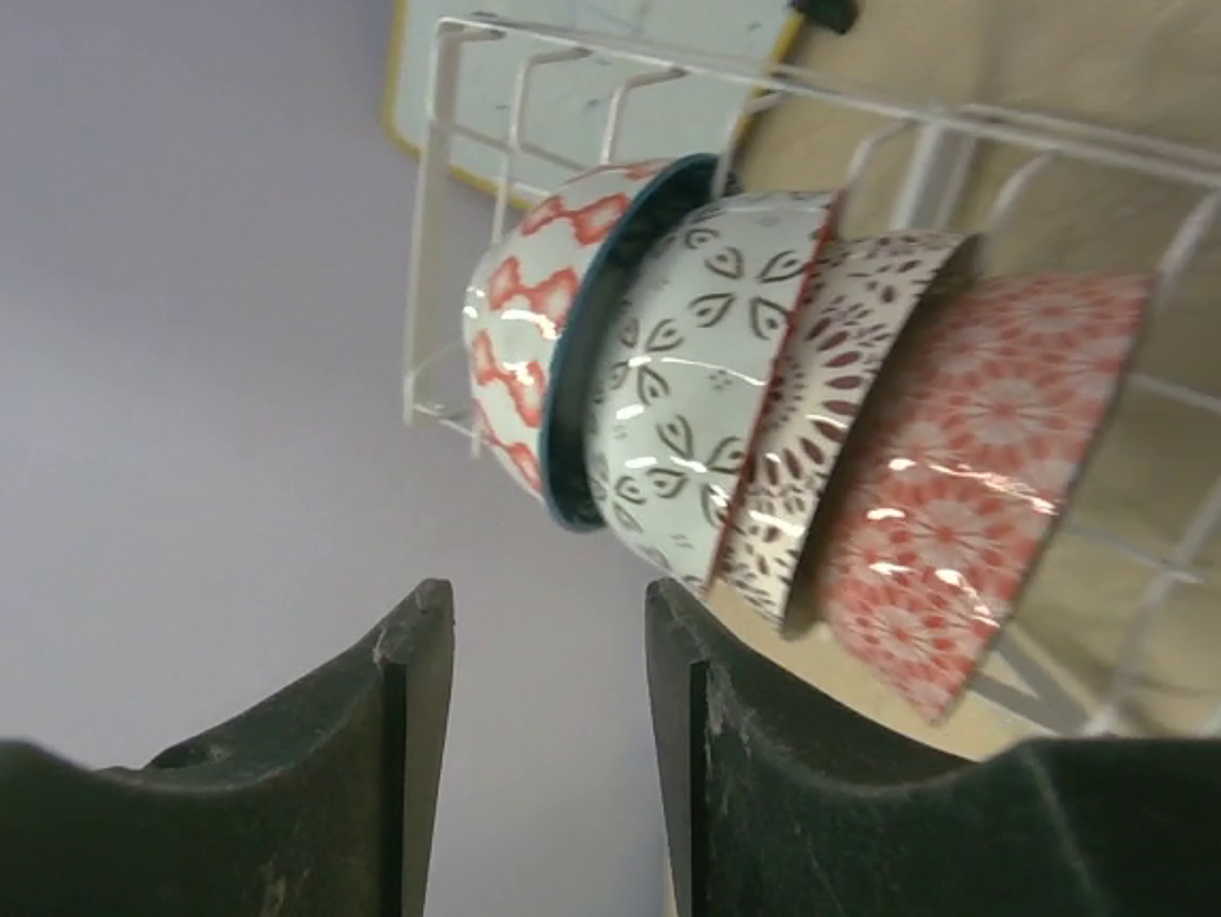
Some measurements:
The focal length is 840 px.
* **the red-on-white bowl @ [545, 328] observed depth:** 20.8 cm.
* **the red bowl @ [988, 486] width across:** 3.9 cm.
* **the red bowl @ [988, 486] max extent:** 9.6 cm.
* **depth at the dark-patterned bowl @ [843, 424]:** 17.3 cm.
